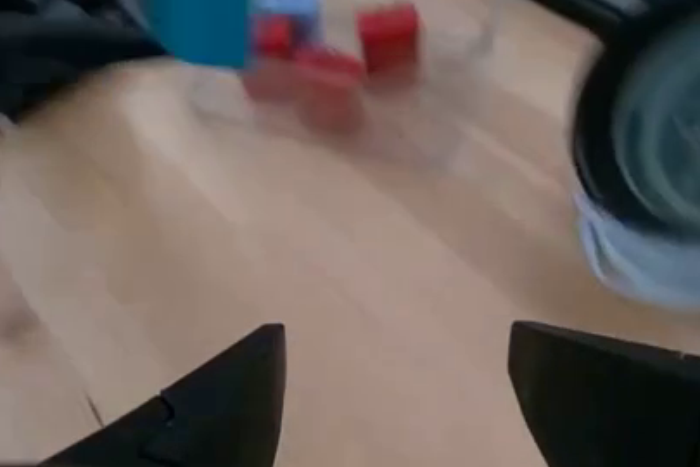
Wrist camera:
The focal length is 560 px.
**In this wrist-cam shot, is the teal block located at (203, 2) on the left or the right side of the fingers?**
Left

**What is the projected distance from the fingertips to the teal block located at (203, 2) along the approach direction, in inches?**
2.1 inches

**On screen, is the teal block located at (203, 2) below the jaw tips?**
No

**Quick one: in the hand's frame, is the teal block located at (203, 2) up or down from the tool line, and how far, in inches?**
Up by 2.6 inches

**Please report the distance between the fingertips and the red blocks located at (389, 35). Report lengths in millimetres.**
352 millimetres

